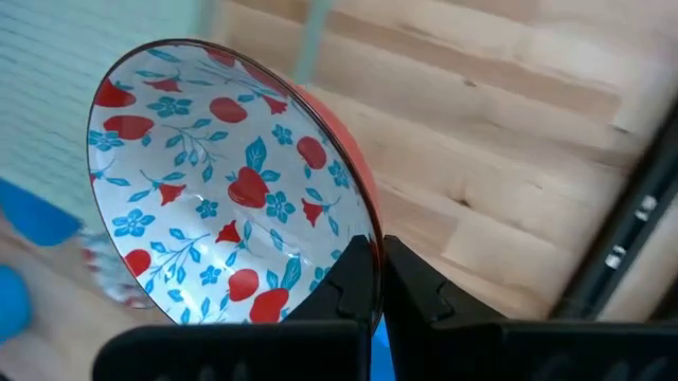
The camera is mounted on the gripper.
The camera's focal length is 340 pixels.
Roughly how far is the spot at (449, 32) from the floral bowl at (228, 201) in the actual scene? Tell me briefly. Looks like 0.202 m.
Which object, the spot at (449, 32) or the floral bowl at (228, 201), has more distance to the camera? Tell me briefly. The spot at (449, 32) is farther.
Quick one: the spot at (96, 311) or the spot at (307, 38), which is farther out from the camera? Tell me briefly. The farther one is the spot at (96, 311).
